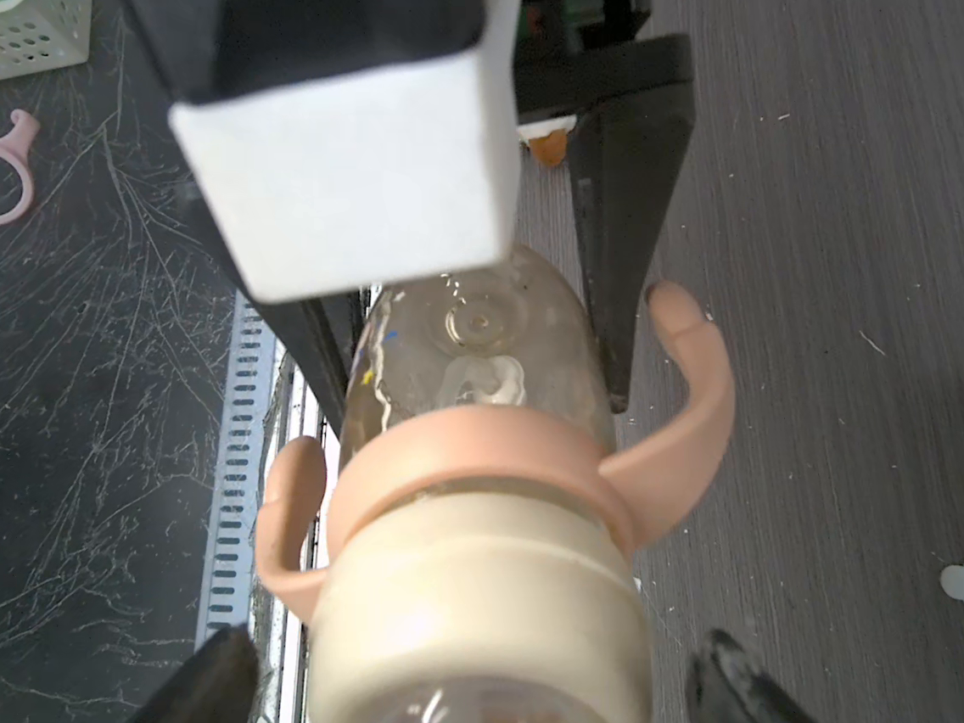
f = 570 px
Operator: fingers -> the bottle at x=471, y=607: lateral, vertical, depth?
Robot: Left 0.3 cm, up 1.9 cm and back 0.7 cm
